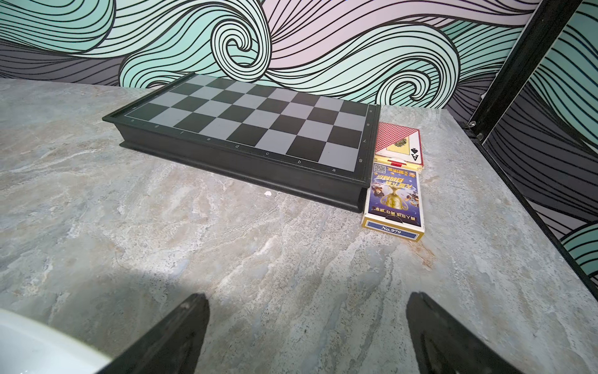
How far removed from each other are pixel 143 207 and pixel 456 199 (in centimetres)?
37.0

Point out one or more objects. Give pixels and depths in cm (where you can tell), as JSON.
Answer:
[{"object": "chessboard", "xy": [256, 127], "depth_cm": 28.0}, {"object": "white storage box", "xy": [28, 348]}]

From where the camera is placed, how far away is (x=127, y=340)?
6.05 inches

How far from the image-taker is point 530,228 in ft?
0.760

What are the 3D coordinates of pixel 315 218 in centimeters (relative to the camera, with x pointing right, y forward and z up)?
(1.3, 23.3, -3.5)

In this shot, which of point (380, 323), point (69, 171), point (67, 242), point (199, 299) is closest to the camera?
point (199, 299)

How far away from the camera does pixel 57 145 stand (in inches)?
12.16

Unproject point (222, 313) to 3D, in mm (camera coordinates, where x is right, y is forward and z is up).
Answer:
(-65, 168, -96)

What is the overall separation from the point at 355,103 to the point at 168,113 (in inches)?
10.95

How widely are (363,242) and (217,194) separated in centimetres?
17.6

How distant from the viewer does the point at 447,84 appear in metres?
0.406

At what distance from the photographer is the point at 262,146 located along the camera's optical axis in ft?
0.823

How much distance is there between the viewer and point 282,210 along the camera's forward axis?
0.786ft

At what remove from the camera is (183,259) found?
198 mm

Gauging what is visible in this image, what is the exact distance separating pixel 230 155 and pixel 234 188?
3.7 centimetres

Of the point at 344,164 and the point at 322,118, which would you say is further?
the point at 322,118

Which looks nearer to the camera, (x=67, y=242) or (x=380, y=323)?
(x=380, y=323)

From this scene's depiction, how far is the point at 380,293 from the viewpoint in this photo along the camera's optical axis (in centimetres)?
18.2
